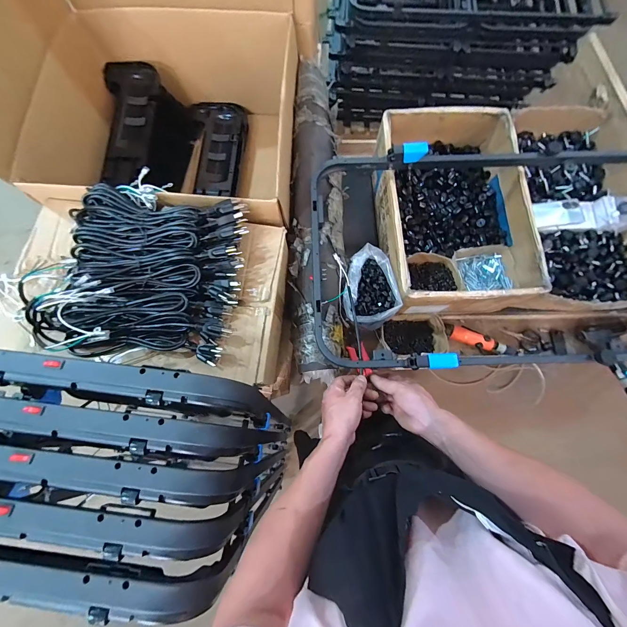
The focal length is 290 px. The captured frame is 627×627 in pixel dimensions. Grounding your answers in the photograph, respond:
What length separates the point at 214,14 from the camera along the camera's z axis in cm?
75.1

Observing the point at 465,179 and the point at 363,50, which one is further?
the point at 363,50

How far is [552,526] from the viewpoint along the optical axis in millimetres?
379

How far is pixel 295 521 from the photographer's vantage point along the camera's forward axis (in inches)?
15.86

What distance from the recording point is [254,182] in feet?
3.054

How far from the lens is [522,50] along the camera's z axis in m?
1.627

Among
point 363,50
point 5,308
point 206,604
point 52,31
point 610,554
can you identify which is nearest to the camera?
point 610,554

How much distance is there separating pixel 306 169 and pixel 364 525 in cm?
72.3

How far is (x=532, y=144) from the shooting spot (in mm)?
900

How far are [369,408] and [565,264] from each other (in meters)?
0.726

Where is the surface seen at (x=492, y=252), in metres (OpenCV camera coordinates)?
(0.508, -0.175, 0.816)

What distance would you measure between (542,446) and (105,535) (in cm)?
170.7

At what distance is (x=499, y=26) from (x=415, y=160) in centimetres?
184.5

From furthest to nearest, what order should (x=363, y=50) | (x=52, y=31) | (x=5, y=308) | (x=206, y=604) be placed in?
(x=363, y=50)
(x=52, y=31)
(x=5, y=308)
(x=206, y=604)

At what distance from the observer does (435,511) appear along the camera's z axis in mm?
333

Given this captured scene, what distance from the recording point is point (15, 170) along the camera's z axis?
62.7 cm

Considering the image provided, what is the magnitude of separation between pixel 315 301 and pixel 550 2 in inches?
89.47

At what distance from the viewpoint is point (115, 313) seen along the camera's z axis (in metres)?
0.540

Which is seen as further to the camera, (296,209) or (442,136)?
(442,136)

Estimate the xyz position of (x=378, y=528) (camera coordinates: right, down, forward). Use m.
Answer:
(0.076, 0.250, 0.334)

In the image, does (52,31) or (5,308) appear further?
(52,31)

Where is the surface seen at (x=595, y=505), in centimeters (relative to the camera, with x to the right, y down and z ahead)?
(36.1, 24.6, 36.7)

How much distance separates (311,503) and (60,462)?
14.02 inches
